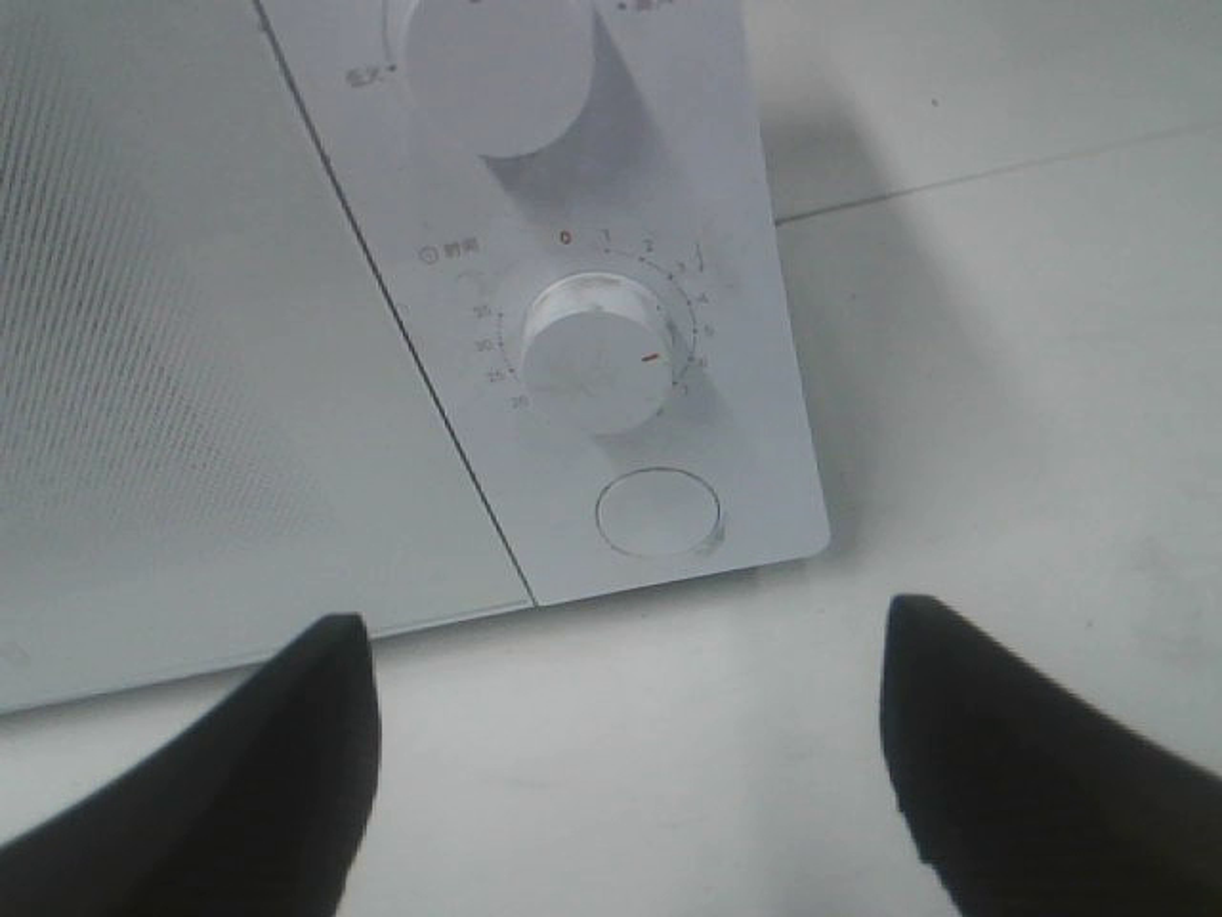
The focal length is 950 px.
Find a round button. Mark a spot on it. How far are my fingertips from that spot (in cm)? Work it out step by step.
Where the fingertips would meet: at (612, 671), depth ≈ 12.0 cm
Round button: at (659, 511), depth ≈ 26.8 cm
Forward = object depth - fingertip depth = 26.8 - 12.0 = 14.8 cm
Right of the fingertips ≈ 1.4 cm
Down from the fingertips ≈ -0.6 cm
Distance = √(forward² + right² + down²) = √(14.8² + 1.4² + (-0.6)²) = 14.9 cm
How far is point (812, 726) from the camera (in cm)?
25.7
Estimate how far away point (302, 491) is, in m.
0.27
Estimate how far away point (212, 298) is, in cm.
23.3
